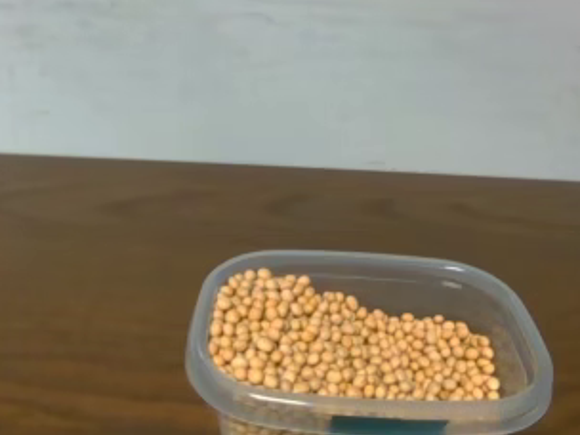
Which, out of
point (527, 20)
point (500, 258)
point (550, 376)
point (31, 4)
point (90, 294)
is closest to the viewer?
point (550, 376)

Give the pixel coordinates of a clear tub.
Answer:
(363, 409)

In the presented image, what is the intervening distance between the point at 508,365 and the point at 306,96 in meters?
0.375

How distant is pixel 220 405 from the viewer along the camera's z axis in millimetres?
243

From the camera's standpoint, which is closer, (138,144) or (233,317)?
(233,317)

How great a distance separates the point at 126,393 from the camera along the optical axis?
1.093 ft

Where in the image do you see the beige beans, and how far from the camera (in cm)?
(350, 336), 30.4 cm

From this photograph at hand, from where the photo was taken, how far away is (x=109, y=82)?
586 millimetres

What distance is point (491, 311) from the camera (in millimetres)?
319

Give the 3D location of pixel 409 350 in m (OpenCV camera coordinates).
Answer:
(0.060, 0.067, 0.307)

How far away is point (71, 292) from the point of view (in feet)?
1.356

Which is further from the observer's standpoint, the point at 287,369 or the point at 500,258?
the point at 500,258

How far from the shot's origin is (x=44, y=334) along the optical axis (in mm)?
373

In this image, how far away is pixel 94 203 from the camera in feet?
1.748

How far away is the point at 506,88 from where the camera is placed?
0.617m

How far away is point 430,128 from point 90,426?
44.7cm

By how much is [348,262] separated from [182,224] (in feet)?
0.703

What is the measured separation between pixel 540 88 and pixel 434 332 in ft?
1.285

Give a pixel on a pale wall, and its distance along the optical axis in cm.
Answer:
[294,39], 58.2 cm

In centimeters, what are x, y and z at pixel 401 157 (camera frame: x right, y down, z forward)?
(11.4, -6.1, 64.2)
